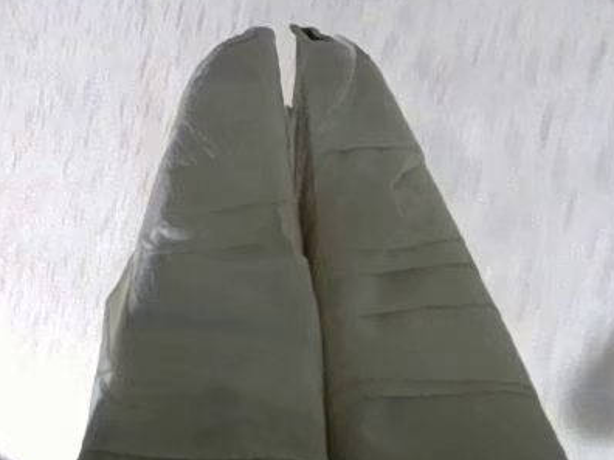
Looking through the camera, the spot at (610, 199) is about 159 mm away.
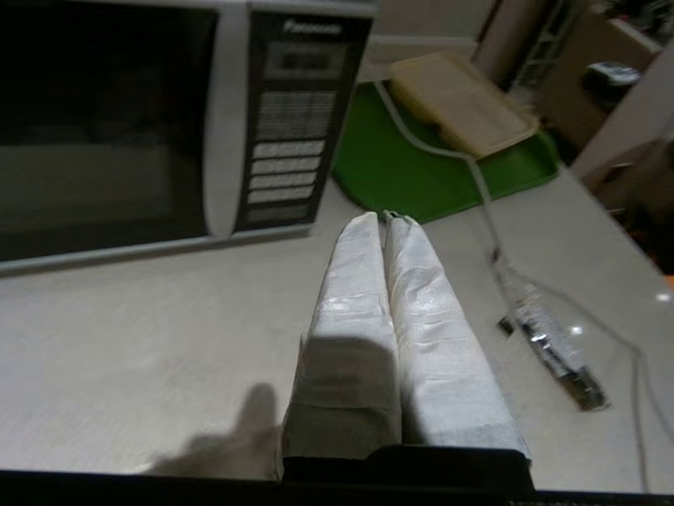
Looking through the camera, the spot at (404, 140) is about 720 mm away.
